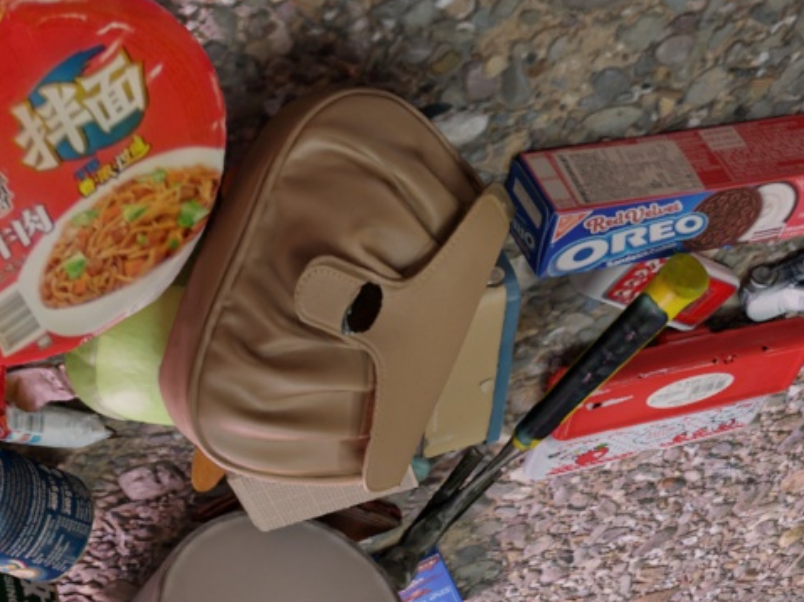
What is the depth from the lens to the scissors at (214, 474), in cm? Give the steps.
Opposite edges: (191, 465), (415, 484)
Actual size across the line of sight ~ 15.8 cm
Size in pixels = sqrt((415 - 191)**2 + (484 - 465)**2) = 225 px
Focal length ~ 1540 px
Distance from the camera = focal length * actual size / size in pixels = 1540 * 15.8 / 225 = 108.1 cm
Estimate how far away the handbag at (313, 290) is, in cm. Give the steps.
Opposite edges: (410, 103), (249, 476)
Actual size across the line of sight ~ 20.7 cm
Size in pixels = sqrt((410 - 249)**2 + (476 - 103)**2) = 406 px
Distance from the camera = focal length * actual size / size in pixels = 1540 * 20.7 / 406 = 78.5 cm
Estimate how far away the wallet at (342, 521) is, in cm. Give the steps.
Opposite edges: (188, 511), (401, 521)
Actual size across the line of sight ~ 15.3 cm
Size in pixels = sqrt((401 - 188)**2 + (521 - 511)**2) = 213 px
Distance from the camera = focal length * actual size / size in pixels = 1540 * 15.3 / 213 = 110.6 cm
